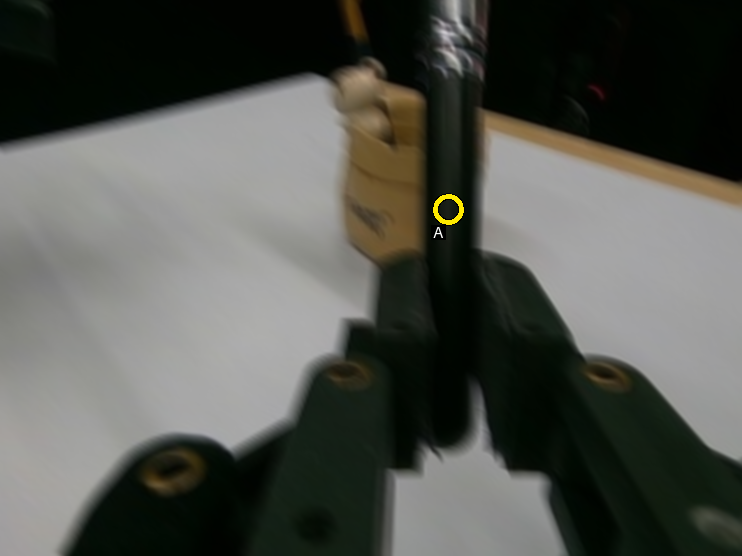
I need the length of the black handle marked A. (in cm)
6.7 cm

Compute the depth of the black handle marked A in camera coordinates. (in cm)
8.6 cm

